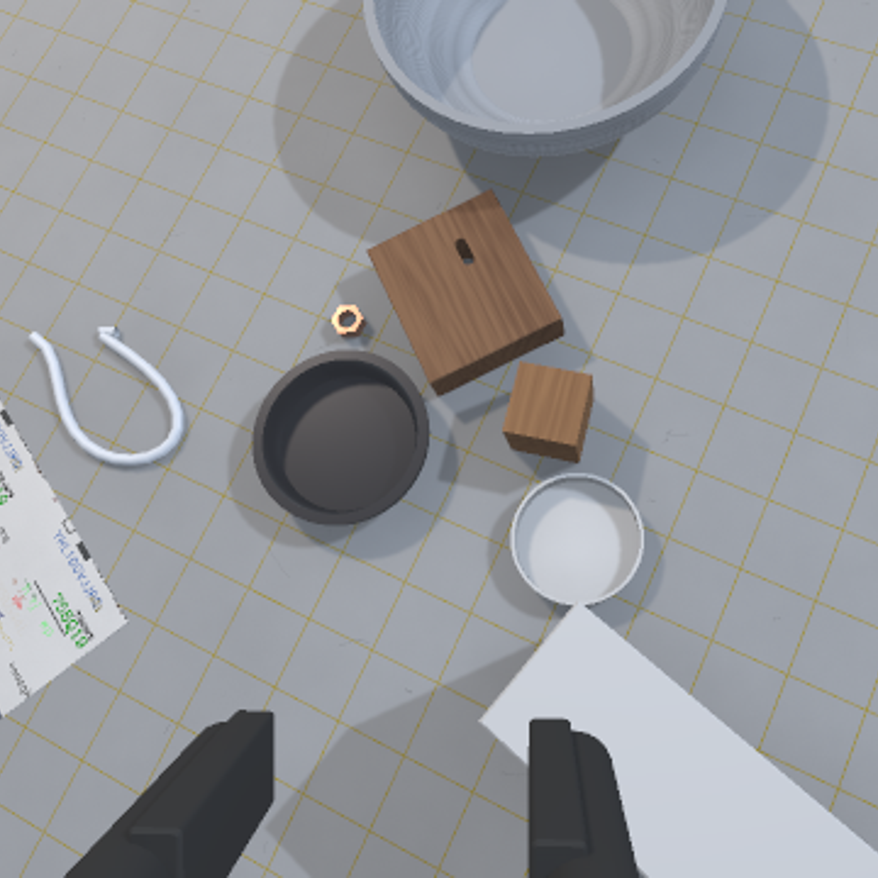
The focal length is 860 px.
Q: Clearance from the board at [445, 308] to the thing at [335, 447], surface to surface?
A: 6 mm.
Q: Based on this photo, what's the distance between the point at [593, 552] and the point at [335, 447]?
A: 120 mm.
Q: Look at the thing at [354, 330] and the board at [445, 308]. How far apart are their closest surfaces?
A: 15 mm.
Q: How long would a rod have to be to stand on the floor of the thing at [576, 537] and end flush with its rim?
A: 8 mm.
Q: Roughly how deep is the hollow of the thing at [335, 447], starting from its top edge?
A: 12 mm.
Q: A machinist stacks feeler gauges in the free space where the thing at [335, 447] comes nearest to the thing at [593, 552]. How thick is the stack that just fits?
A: 44 mm.
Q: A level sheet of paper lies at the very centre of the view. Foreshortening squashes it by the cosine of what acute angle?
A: 19 degrees.
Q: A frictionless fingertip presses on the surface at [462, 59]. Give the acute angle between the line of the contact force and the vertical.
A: 27 degrees.
